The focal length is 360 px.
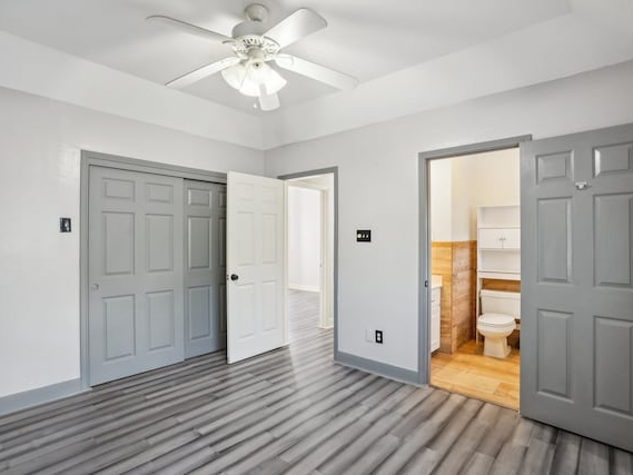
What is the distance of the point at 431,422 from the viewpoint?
8.48ft

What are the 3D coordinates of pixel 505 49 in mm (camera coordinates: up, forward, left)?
(1321, 2510, -1329)

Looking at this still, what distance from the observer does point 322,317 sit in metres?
5.28

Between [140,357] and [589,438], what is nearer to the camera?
[589,438]

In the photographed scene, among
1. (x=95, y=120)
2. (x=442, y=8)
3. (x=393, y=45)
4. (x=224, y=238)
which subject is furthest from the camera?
(x=224, y=238)

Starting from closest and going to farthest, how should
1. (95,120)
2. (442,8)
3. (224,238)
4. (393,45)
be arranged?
(442,8), (393,45), (95,120), (224,238)

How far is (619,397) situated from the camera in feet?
7.35

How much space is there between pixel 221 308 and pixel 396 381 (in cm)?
211

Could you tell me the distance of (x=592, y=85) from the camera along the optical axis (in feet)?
7.93

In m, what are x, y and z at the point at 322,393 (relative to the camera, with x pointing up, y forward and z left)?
(-1.34, 3.08, -0.05)

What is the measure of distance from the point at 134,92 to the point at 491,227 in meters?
4.20

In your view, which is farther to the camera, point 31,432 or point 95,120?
point 95,120

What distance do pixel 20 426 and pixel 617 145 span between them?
4.41 metres

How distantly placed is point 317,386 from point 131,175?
104 inches

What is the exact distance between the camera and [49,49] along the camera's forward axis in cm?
266

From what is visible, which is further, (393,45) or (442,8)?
(393,45)

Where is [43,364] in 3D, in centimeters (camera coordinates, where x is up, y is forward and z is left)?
(-101, 285, 218)

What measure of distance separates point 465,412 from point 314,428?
1.18 metres

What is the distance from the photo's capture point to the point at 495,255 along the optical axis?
14.9ft

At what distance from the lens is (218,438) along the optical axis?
2.37 metres

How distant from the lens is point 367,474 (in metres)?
2.01

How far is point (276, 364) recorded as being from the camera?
3.75m

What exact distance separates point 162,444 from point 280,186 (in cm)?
285
